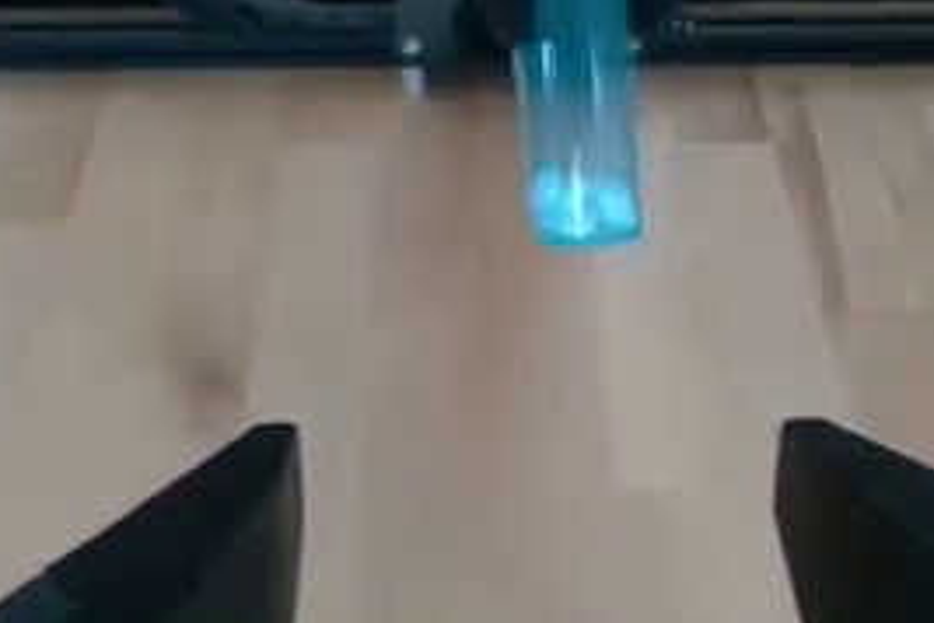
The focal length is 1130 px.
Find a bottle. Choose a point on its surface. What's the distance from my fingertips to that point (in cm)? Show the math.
Where the fingertips would meet: at (561, 477), depth: about 10.9 cm
Bottle: at (578, 61), depth: about 20.6 cm
Ahead = object depth - fingertip depth = 20.6 - 10.9 = 9.7 cm
Right of the fingertips: about 1.3 cm
Down from the fingertips: about -5.9 cm
Distance = sqrt(ahead^2 + right^2 + down^2) = sqrt(9.7^2 + 1.3^2 + (-5.9)^2) = 11.4 cm
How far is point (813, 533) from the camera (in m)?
0.103
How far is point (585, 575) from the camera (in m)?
0.394
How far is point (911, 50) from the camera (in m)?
0.574
